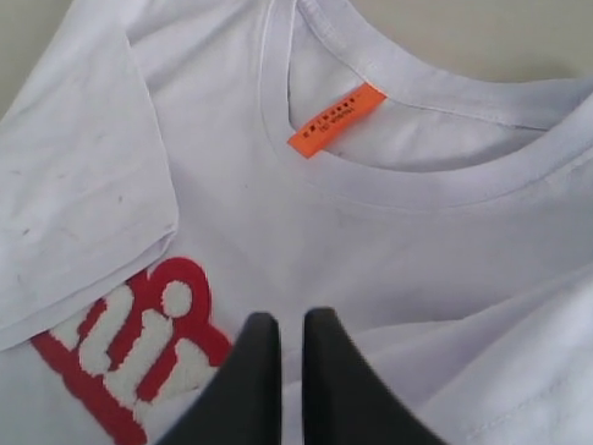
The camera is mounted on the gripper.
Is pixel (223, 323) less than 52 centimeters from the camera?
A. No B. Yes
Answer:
B
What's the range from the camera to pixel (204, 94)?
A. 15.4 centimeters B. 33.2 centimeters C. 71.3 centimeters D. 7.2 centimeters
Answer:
B
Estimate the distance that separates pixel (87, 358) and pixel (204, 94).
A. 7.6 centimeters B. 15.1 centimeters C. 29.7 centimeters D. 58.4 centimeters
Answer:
B
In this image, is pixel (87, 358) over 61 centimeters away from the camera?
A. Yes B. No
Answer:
B
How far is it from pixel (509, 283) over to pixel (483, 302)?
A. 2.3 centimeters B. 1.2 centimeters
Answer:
B
